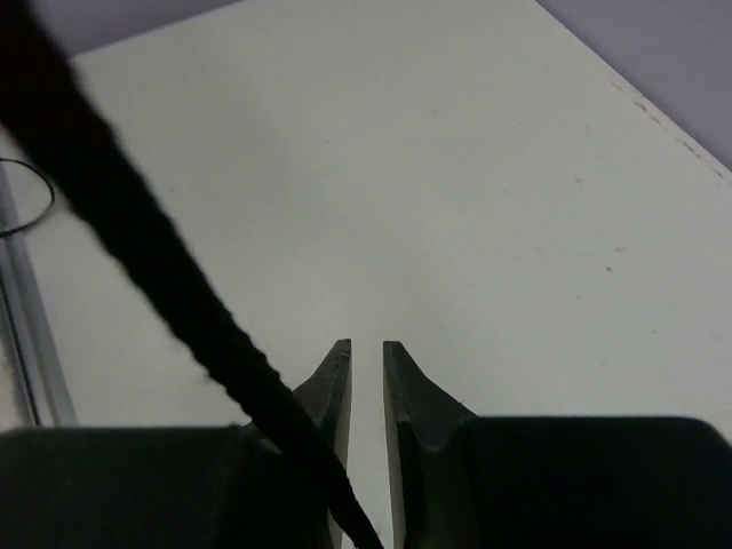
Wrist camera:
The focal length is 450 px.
<question>Which sits closer to the camera, the spot at [216, 279] or the spot at [448, 116], in this frame?
A: the spot at [216, 279] B: the spot at [448, 116]</question>
<answer>A: the spot at [216, 279]</answer>
<question>How far off is the spot at [430, 368] from the spot at [694, 48]?
A: 44.8 cm B: 22.3 cm</question>
<answer>A: 44.8 cm</answer>
<question>What's the camera's distance to the spot at [271, 141]?
A: 50.3 cm B: 25.0 cm C: 6.2 cm D: 12.4 cm</question>
<answer>A: 50.3 cm</answer>
<question>What's the depth to the spot at [631, 207]?
A: 78.5 cm B: 130.7 cm C: 47.1 cm D: 28.3 cm</question>
<answer>C: 47.1 cm</answer>
